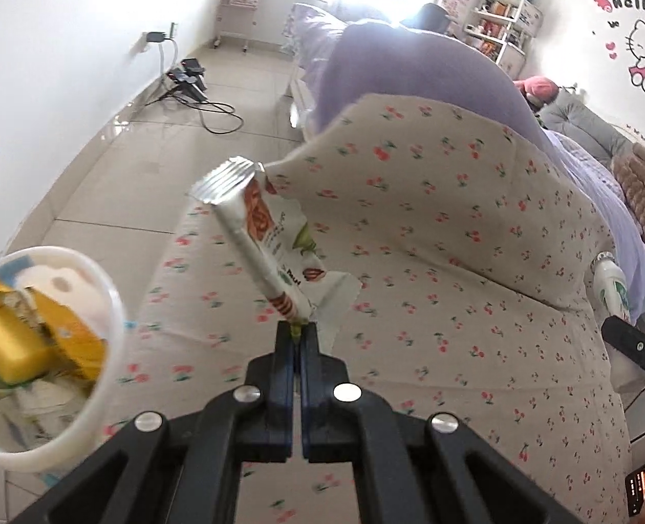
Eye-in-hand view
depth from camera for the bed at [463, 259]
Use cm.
Approx. 31.5 cm.
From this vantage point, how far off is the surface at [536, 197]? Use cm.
Approx. 26.5 cm.
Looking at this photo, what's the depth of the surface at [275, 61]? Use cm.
Approx. 216.7 cm.
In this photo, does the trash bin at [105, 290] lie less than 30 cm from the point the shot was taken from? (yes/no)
Yes.
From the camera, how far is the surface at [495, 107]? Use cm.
Approx. 24.4 cm.
